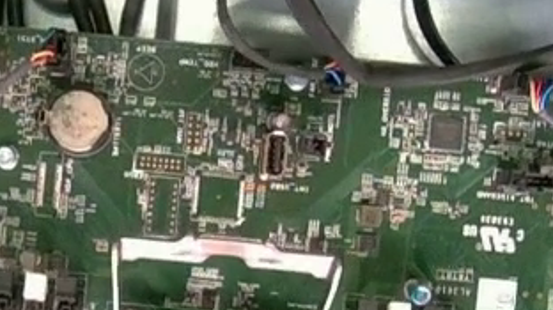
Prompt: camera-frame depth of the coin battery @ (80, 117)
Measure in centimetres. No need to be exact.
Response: That's 23 cm.

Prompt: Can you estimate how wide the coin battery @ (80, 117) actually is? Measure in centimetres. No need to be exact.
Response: Close to 2 cm.

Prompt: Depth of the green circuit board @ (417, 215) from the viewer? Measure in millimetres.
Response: That's 235 mm.

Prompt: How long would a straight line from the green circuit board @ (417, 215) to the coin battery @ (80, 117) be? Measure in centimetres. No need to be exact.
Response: Just about 12 cm.

